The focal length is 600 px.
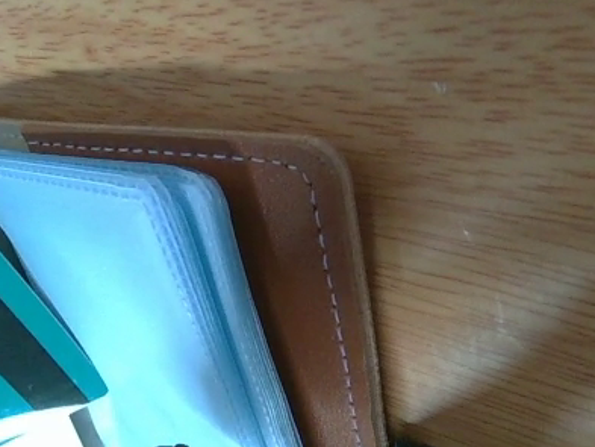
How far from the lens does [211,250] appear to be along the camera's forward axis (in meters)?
0.079

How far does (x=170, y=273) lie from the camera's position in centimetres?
8.2

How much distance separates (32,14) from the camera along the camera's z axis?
0.093 meters

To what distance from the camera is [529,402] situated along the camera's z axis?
7.5 centimetres

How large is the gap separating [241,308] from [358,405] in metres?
0.022

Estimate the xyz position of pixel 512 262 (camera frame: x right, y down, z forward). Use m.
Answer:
(0.024, 0.004, 0.067)

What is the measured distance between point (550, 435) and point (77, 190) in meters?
0.074

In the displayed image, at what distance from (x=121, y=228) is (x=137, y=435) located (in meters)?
0.064

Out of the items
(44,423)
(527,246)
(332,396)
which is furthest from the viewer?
(44,423)

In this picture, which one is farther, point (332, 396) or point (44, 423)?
point (44, 423)

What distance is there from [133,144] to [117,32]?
0.62 inches

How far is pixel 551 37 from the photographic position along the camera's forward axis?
0.054 m

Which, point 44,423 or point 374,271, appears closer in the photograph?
point 374,271

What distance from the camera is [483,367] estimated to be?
0.076m

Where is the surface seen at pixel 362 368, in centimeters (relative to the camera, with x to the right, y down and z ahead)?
(0.9, 2.0, 8.2)

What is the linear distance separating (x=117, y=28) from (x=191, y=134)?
1.8 cm

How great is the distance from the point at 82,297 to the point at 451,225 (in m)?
0.069

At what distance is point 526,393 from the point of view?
0.245 feet

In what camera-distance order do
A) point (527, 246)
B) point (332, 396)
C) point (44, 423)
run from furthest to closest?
point (44, 423) > point (332, 396) > point (527, 246)

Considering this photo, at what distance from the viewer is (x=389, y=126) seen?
0.223 feet

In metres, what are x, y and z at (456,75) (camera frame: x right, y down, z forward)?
(0.016, -0.015, 0.061)

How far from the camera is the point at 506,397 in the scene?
0.252 feet

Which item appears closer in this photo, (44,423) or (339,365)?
(339,365)
